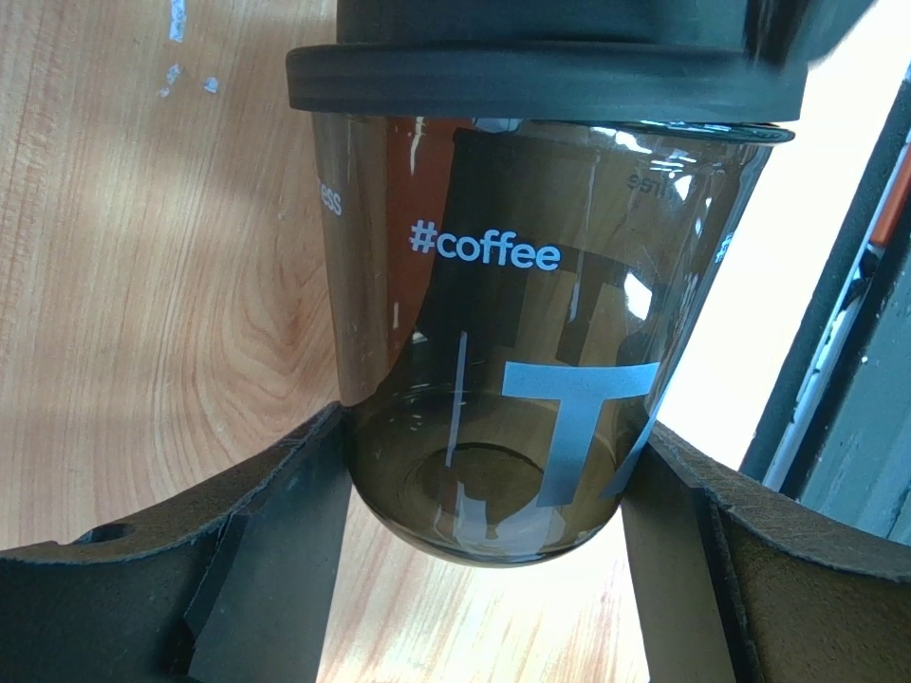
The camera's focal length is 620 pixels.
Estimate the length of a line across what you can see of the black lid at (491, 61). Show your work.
Actual span ≈ 6.8 cm
Edges: (287, 61), (809, 61)
Span in the image = 809 − 287 = 522 px
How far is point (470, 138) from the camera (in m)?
0.080
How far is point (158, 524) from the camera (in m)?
0.077
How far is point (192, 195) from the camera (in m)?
0.137
